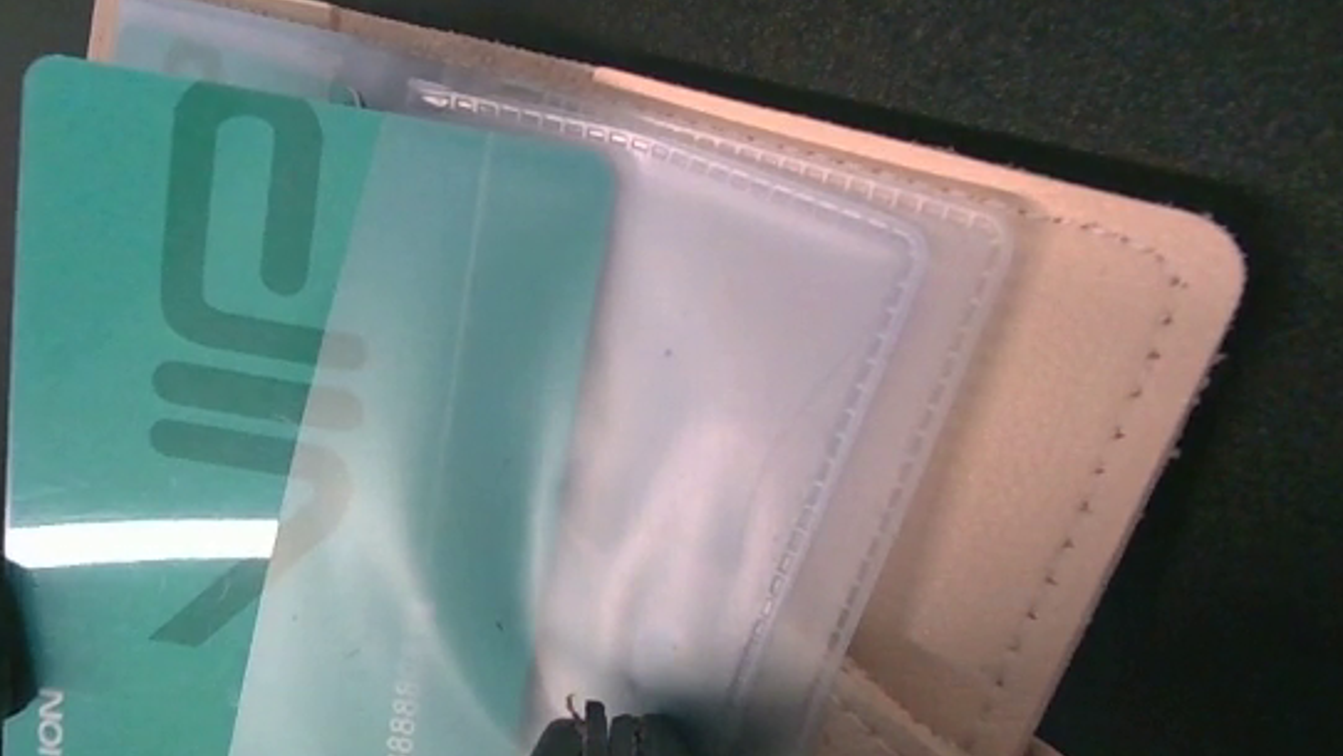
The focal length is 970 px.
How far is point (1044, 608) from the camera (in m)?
0.071
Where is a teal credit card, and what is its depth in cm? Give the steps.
Pixel: (301, 316)
Edge pixels: (9, 453), (542, 542)
Size in pixels = sqrt((542 - 9)**2 + (542 - 453)**2) = 540 px
Actual size ~ 5.6 cm
Depth = focal length * actual size / size in pixels = 970 * 5.6 / 540 = 10.1 cm
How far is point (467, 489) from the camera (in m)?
0.096
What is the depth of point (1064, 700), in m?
0.078
